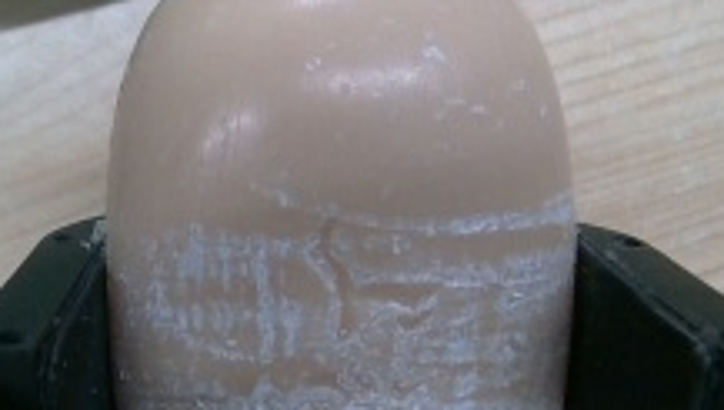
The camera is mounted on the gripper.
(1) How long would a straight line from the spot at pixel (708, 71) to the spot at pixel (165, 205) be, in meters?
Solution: I'd say 0.14 m.
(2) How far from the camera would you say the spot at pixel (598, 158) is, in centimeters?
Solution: It's roughly 17 cm from the lens.
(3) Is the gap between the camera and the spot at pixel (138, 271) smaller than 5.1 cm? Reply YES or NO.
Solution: NO
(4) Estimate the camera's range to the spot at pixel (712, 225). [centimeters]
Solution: 18 cm or so.
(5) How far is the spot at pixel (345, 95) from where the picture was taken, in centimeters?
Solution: Close to 7 cm.
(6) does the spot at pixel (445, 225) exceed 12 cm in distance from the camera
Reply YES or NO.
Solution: NO
